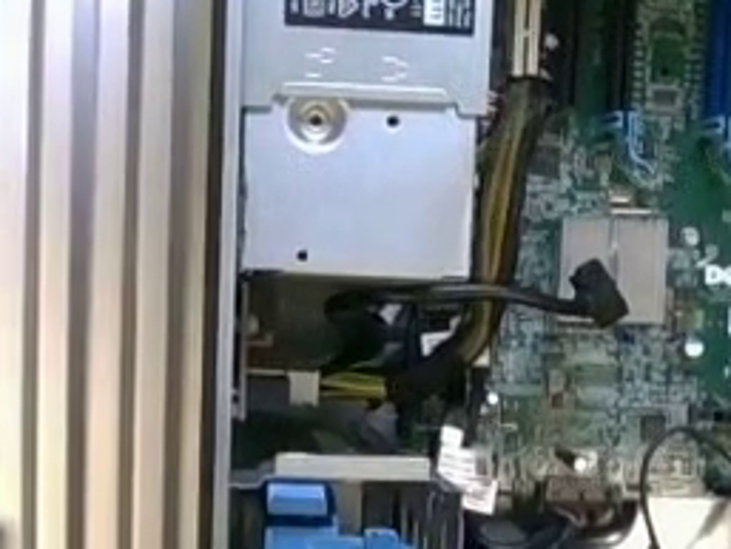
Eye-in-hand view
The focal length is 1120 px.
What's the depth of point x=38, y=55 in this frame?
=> approximately 18.4 inches
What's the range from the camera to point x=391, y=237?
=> approximately 12.2 inches
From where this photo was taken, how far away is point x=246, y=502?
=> approximately 12.5 inches
